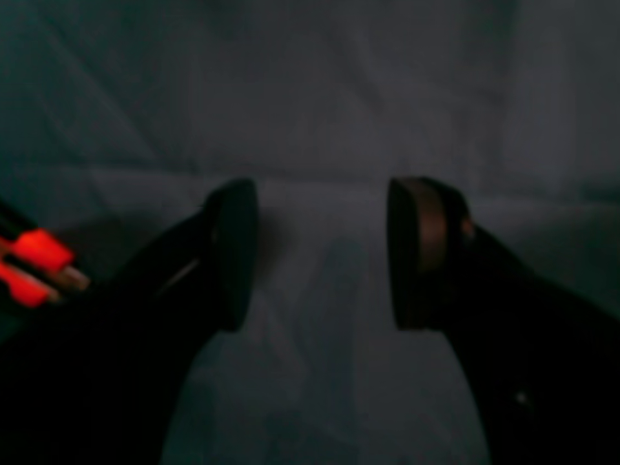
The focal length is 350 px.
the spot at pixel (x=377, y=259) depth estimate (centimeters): 15.0
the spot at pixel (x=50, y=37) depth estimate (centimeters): 15.8
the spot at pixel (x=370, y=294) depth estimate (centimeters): 15.3
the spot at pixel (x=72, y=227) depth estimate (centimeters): 17.0
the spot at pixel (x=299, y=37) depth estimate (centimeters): 14.2
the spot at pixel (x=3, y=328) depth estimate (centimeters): 18.5
